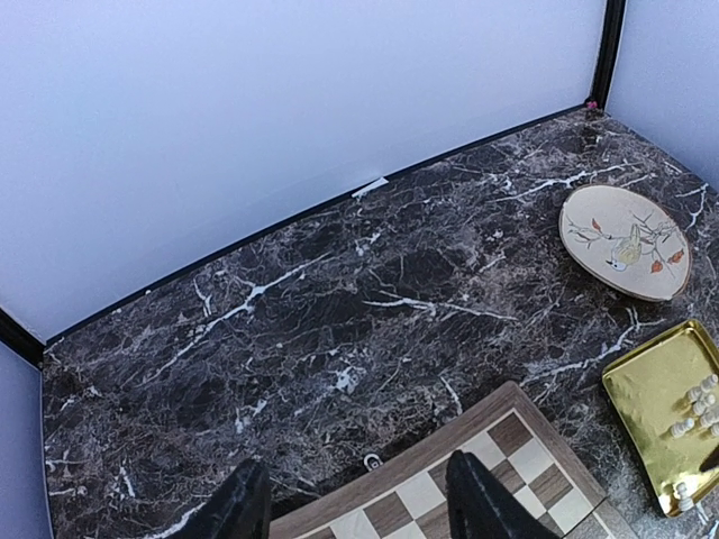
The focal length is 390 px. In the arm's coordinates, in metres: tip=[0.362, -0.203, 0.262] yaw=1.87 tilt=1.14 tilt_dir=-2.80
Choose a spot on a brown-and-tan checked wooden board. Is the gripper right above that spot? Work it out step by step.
Brown-and-tan checked wooden board: pixel (396, 502)
Where the gripper would land: (389, 523)
Gap right in the image ≈ 0.005 m
Gap up in the image ≈ 0.017 m
Image right, in the arm's axes = (cos(yaw), sin(yaw)) = (cos(1.87), sin(1.87)) = (-0.295, 0.956)
Image up, in the arm's axes = (-sin(yaw), cos(yaw)) = (-0.956, -0.295)
Move = gap right × image right + gap up × image up = 0.005 × (-0.295, 0.956) + 0.017 × (-0.956, -0.295) = (-0.018, 0.000) m
New position = tip + move = (0.362, -0.203) + (-0.018, 0.000) = (0.344, -0.203) m
Length of the move = √((-0.018)² + 0.000²) = 0.018 m
Lined up (within 0.02 m)? 0.018 < 0.02, so yes
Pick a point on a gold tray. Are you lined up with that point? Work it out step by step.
Gold tray: pixel (647, 382)
Where the gripper would land: (389, 523)
Gap right in the image ≈ 0.279 m
Gap up in the image ≈ 0.092 m
Image right, in the arm's axes = (cos(yaw), sin(yaw)) = (cos(1.87), sin(1.87)) = (-0.295, 0.956)
Image up, in the arm's axes = (-sin(yaw), cos(yaw)) = (-0.956, -0.295)
Move = gap right × image right + gap up × image up = 0.279 × (-0.295, 0.956) + 0.092 × (-0.956, -0.295) = (-0.170, 0.240) m
New position = tip + move = (0.362, -0.203) + (-0.170, 0.240) = (0.192, 0.037) m
Length of the move = √((-0.170)² + 0.240²) = 0.294 m
Lined up (within 0.02 m)? 0.294 ≥ 0.02, so no
